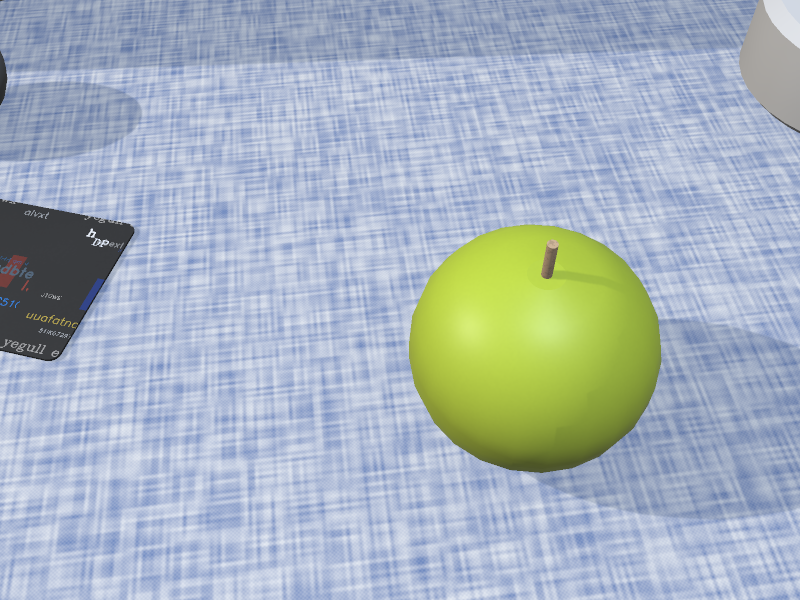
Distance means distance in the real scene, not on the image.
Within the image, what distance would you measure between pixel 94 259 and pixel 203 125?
0.224ft

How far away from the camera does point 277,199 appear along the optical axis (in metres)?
0.281

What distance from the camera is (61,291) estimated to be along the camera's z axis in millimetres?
256

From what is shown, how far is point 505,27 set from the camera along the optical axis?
0.338m

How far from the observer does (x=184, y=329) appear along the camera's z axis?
24.9 cm

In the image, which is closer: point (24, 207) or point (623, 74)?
point (24, 207)

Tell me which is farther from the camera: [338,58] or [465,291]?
[338,58]

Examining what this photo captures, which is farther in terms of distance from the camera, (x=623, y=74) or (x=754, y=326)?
(x=623, y=74)

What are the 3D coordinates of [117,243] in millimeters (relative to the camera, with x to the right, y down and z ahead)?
(-89, -18, 268)

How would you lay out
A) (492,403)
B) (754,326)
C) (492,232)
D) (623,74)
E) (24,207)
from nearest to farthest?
(492,403), (492,232), (754,326), (24,207), (623,74)

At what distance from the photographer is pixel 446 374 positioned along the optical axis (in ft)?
0.623

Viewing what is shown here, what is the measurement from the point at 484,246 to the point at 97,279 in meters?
0.127

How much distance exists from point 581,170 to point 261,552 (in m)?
0.163

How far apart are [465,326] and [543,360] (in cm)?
1.9

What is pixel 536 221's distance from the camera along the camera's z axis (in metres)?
0.274

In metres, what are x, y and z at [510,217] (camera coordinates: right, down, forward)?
(0.036, -0.027, 0.275)

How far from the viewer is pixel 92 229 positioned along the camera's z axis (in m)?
0.272

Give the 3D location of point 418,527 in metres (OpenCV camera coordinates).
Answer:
(0.005, 0.056, 0.211)

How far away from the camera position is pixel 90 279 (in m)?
0.259

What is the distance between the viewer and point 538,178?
28.6 centimetres

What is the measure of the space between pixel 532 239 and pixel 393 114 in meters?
0.127

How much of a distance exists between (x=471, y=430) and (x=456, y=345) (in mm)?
20

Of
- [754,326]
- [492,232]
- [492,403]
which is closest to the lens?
[492,403]
